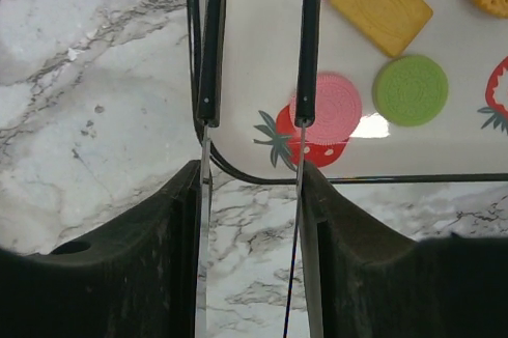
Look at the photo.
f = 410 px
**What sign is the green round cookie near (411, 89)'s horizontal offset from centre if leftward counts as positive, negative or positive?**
negative

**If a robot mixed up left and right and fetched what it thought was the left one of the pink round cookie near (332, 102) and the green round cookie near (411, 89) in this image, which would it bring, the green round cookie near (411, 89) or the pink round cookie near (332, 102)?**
the green round cookie

